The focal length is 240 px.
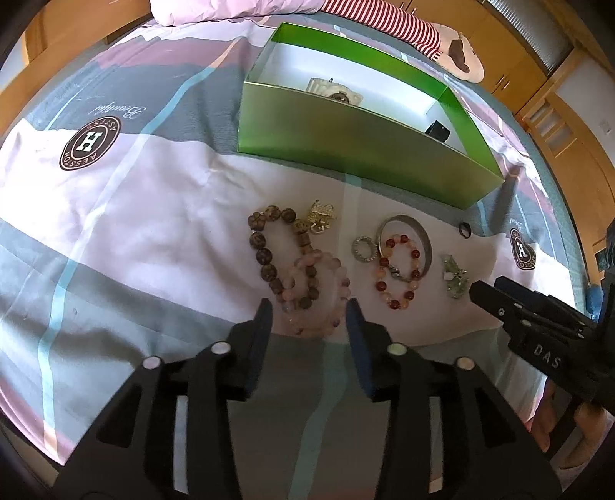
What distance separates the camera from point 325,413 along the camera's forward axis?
0.416ft

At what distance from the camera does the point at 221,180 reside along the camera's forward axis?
6.76 inches

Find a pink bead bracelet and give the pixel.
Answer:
(318, 292)

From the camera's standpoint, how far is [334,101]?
140 mm

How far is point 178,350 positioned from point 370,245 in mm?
161

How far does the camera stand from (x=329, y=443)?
0.385 ft

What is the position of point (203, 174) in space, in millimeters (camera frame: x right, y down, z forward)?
(-82, -55, 169)

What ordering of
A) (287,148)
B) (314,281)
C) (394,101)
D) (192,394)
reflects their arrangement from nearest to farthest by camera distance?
1. (192,394)
2. (314,281)
3. (287,148)
4. (394,101)

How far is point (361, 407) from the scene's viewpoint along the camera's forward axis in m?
0.134

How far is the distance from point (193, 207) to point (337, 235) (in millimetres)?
111

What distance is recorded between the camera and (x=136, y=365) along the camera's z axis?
10.5 cm

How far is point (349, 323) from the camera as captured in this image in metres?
0.105

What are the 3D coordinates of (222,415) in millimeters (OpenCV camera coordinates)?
(-23, 46, 49)

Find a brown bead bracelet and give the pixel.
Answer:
(268, 253)

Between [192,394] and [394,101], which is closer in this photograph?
[192,394]

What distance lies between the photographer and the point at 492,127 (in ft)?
1.637

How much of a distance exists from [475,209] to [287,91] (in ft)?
0.917

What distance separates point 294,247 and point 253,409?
115mm

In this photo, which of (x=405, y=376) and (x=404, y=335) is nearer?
(x=405, y=376)

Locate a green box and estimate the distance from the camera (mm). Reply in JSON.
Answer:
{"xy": [357, 153], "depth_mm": 186}
